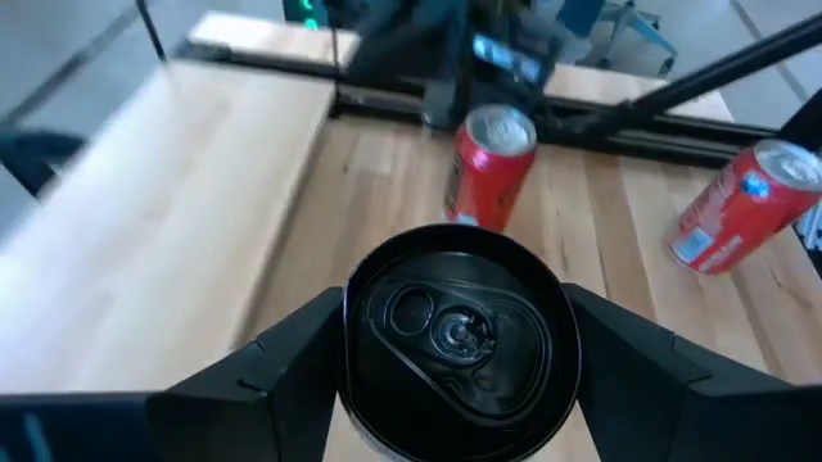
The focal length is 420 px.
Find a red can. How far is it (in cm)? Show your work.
Location: (763, 191)
Endpoints: (720, 174), (769, 236)
Span in pixels = sqrt((769 - 720)**2 + (236 - 174)**2) = 79 px
Actual span ~ 6.5 cm
Depth = focal length * actual span / span in pixels = 420 * 6.5 / 79 = 34.6 cm
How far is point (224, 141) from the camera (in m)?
0.396
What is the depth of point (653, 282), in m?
0.392
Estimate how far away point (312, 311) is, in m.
0.089
